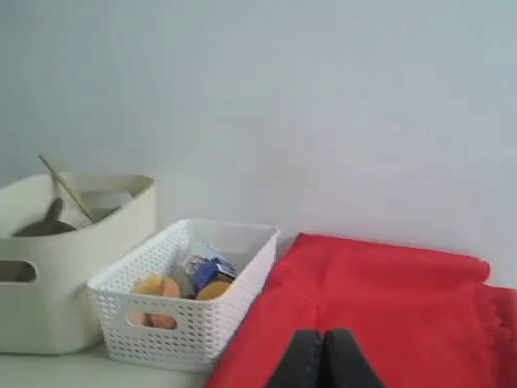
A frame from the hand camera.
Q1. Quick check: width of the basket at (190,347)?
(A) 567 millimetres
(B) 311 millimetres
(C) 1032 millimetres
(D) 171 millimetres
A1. (D) 171 millimetres

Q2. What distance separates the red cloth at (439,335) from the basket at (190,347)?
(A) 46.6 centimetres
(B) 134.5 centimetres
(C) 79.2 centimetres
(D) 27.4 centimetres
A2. (D) 27.4 centimetres

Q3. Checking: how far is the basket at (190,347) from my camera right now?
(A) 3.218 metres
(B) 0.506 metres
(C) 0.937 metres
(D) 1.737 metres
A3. (B) 0.506 metres

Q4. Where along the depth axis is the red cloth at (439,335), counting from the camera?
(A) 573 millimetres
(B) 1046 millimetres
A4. (A) 573 millimetres

